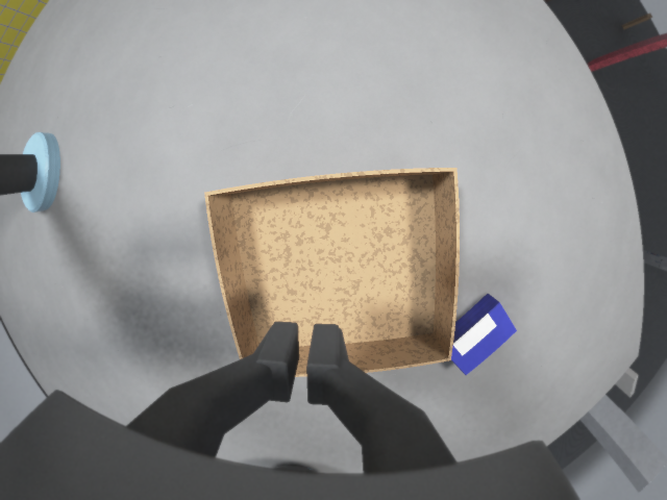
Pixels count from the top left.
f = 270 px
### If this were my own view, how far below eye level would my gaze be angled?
77 deg

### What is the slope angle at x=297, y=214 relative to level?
0 deg

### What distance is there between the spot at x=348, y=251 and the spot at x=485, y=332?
11.9 cm

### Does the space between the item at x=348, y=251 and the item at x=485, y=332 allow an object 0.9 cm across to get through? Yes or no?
no

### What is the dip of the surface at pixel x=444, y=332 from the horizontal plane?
90 deg

